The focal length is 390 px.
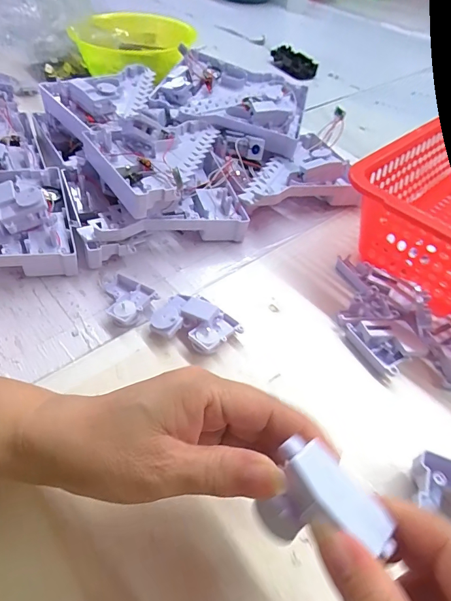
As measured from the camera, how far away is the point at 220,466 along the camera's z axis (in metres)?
0.162

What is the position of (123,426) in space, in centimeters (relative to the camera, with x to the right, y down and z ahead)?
(-4.4, 5.5, 16.7)

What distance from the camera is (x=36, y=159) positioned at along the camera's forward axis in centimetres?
43.7

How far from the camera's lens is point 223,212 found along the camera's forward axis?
393mm

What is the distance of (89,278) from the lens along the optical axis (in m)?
0.358

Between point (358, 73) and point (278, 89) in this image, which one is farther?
point (358, 73)

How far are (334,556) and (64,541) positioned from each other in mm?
155

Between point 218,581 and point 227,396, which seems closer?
point 227,396

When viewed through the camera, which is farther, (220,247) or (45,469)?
(220,247)

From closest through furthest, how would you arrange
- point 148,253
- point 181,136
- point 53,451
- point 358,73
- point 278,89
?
point 53,451, point 148,253, point 181,136, point 278,89, point 358,73

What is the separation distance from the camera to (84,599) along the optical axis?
7.82 inches

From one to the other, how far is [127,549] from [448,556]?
0.160 meters

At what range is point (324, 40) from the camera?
1.193 meters

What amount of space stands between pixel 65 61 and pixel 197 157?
0.398 meters

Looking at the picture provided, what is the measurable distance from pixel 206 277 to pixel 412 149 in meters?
0.250

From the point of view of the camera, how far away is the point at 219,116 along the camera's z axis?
18.82 inches

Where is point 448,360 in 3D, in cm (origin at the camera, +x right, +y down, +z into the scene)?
(18.0, 4.9, 31.2)

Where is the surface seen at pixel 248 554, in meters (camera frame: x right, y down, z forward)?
(0.013, 0.145, 0.219)

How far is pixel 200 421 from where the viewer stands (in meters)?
0.177

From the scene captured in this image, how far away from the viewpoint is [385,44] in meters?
1.317

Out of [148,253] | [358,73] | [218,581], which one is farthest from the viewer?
[358,73]

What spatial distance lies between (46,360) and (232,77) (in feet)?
1.527

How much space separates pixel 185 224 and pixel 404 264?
0.684 feet
